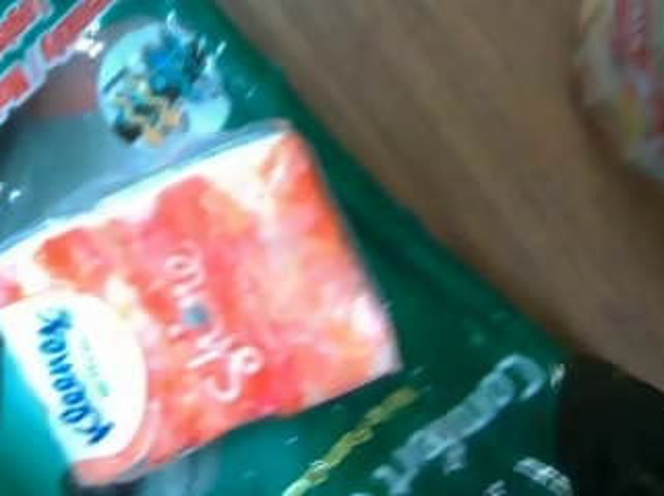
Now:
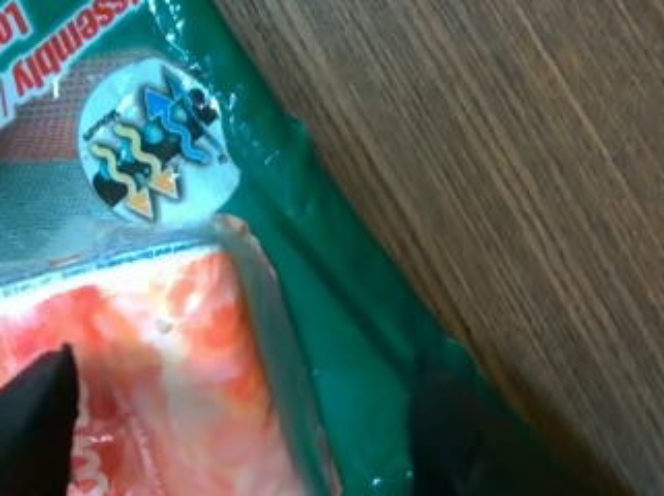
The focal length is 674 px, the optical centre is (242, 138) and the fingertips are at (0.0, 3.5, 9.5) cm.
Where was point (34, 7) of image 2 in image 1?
out of view
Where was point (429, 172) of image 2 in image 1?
[370, 92]
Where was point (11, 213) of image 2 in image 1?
[50, 158]
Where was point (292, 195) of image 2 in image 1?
[272, 116]
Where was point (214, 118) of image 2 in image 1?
[207, 64]
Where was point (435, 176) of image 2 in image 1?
[375, 95]
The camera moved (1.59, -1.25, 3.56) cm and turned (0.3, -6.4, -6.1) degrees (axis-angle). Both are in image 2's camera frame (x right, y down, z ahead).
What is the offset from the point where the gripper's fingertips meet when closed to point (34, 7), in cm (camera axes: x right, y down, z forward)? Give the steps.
Match in image 1: out of view, so can't triangulate
Depth ~ 12.2 cm
Right of the camera = (x - centre x) * depth / focal length = (34 - 242) * 12.2 / 674 = -3.8 cm
Down from the camera = (y - centre y) * depth / focal length = (7 - 138) * 12.2 / 674 = -2.4 cm
From the fingertips = (right, down, depth) - fingertips = (-3.8, -2.4, 12.2) - (0.0, 3.5, 9.5) = (-3.8, -5.9, 2.7) cm
If I closed now, would that point be between the fingertips? no
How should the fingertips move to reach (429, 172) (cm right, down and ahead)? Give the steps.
Match in image 1: (370, 92)
Lens distortion: small
Corrected for the turn = (370, 92) rotated by (-0.3, 6.4, 6.1) degrees = (454, 113)
Disparity in y = 113 - 172 = -59 px
Pixels from centre = 113 - 138 = -25 px
Depth = (focal length * move down - pixels from centre * move ahead) / disparity = (674 * (-1.25) - (-25) * 3.56) / (-59) = (-842.5 - (-89)) / (-59) = -753.5 / (-59) = 12.8 cm
Right of the camera = (x - centre x) * depth / focal length = (429 - 242) * 12.8 / 674 = 3.6 cm
Down from the camera = (y - centre y) * depth / focal length = (172 - 138) * 12.8 / 674 = 0.6 cm
From the fingertips = (right, down, depth) - fingertips = (3.6, 0.6, 12.8) - (0.0, 3.5, 9.5) = (3.6, -2.9, 3.3) cm
If I closed now, would that point be between the fingertips? no
